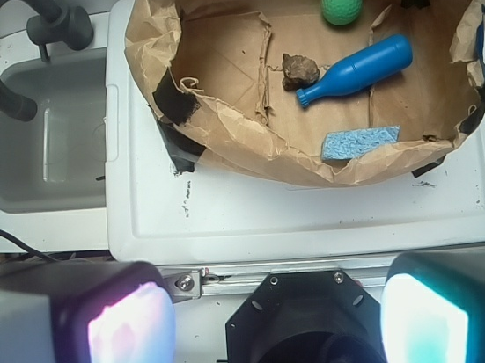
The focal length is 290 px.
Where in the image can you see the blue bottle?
column 356, row 69
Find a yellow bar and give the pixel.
This image doesn't seem to have a yellow bar in it.
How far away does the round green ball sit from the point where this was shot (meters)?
Depth: 0.266 m.
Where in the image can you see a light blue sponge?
column 360, row 142
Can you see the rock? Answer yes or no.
yes
